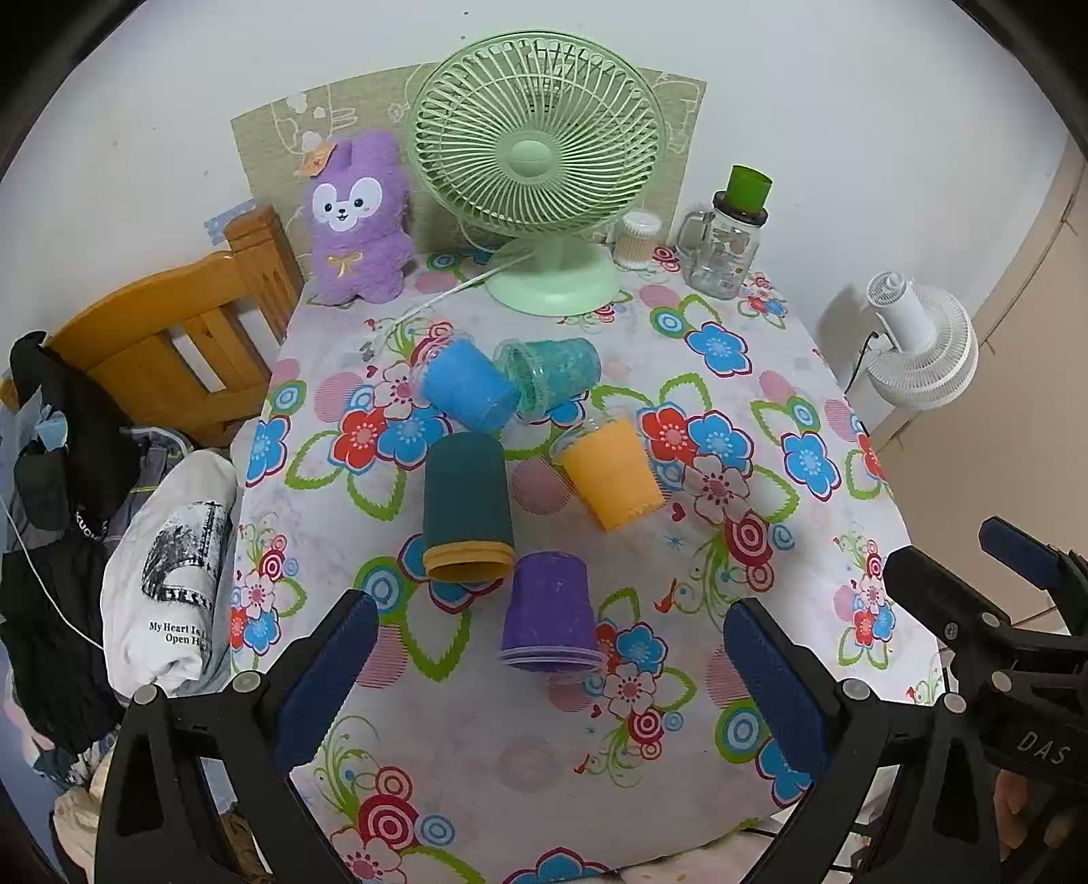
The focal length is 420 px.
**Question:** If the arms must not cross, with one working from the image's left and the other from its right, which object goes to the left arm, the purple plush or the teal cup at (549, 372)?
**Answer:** the purple plush

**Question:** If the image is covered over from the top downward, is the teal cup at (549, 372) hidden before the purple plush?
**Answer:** no

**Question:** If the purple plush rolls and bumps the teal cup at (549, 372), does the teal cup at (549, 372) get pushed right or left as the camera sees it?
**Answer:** right

